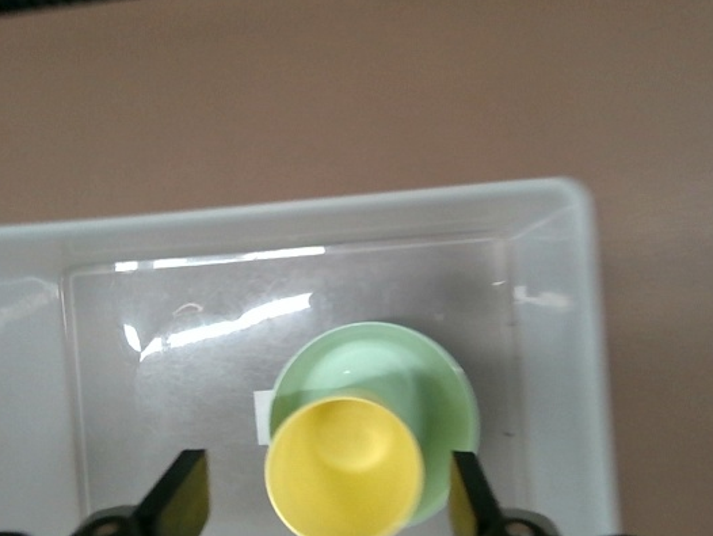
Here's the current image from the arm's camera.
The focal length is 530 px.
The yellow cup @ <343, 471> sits 0.295 m from the camera.
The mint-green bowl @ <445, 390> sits 0.324 m from the camera.
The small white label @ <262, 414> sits 0.342 m from the camera.
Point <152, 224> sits 0.260 m from the camera.
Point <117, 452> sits 0.341 m from the camera.
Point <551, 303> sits 0.294 m from the camera.
